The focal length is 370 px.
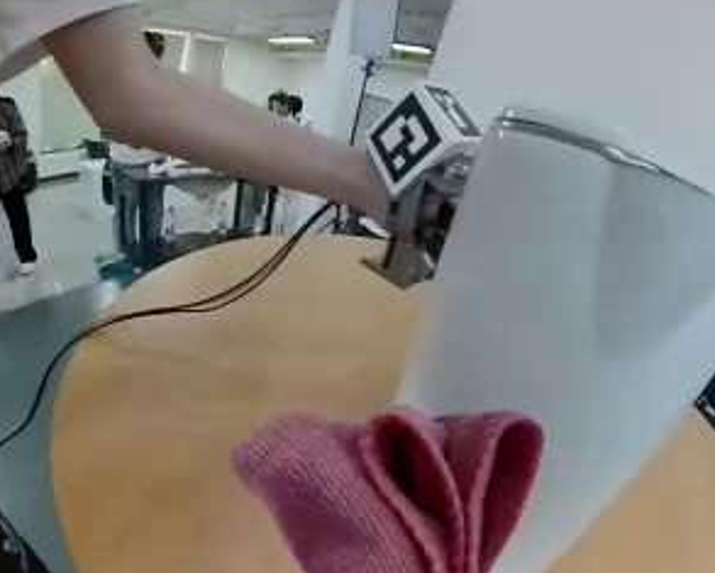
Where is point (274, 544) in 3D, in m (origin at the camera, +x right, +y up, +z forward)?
(-0.068, -0.178, 0.223)

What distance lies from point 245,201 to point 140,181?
1000 mm

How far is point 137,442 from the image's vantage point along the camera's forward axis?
0.29 m

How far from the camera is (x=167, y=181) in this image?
2531 mm

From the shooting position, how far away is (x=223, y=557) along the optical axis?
0.687 feet

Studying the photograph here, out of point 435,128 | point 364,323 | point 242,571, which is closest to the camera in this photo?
point 242,571

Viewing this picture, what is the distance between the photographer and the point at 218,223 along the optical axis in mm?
3177

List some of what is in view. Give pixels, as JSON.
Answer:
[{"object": "bunched cloth", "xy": [411, 532]}, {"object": "kettle wall", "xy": [594, 340]}]

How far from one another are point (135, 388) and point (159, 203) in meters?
2.67

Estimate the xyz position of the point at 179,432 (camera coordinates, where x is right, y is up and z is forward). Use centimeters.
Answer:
(-16.4, -11.9, 30.7)

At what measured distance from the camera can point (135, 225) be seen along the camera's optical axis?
2614 millimetres

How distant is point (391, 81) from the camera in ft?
18.22

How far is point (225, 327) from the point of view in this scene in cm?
47.1

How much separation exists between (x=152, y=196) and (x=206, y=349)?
2558 millimetres

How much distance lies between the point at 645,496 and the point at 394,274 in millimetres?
388

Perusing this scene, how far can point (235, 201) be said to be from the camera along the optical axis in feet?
10.54

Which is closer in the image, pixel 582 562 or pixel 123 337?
pixel 582 562
